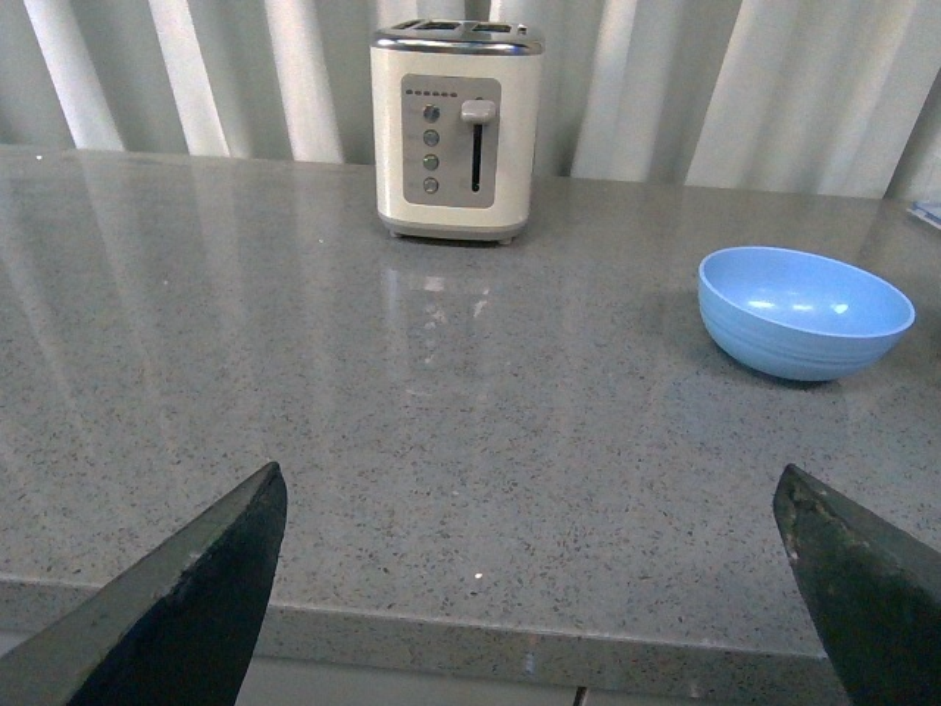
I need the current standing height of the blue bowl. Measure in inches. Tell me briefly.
The blue bowl stands 2.2 inches high.
